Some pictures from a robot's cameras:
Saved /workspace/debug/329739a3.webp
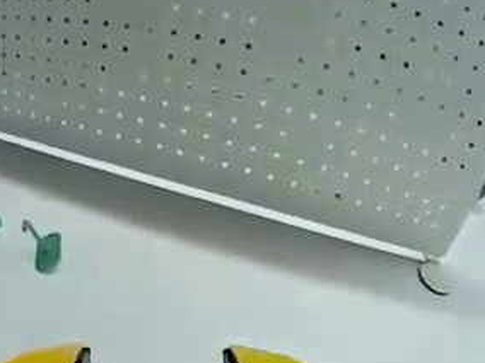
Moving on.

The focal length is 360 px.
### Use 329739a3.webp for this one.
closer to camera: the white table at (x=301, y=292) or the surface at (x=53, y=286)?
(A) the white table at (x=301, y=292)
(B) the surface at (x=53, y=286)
B

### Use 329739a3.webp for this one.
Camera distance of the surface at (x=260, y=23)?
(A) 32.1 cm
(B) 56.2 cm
A

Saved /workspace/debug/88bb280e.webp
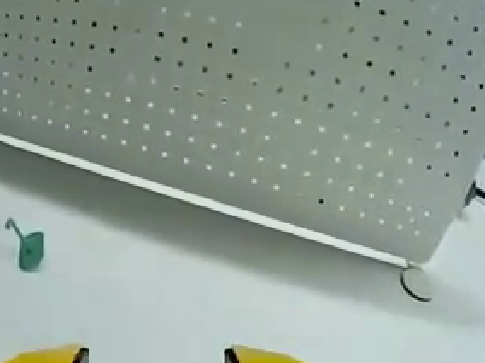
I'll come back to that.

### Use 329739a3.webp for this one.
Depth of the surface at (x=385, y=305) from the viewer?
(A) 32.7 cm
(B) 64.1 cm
A

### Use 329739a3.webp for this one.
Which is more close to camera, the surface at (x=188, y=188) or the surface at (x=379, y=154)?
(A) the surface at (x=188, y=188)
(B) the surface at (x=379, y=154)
B

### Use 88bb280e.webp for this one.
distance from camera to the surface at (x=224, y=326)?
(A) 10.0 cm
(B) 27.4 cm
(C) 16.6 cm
B

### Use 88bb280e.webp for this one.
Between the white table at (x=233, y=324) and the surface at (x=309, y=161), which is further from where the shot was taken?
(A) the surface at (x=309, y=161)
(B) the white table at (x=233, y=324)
A

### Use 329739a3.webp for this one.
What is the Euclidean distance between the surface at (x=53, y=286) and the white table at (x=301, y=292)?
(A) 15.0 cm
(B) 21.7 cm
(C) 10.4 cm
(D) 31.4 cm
B

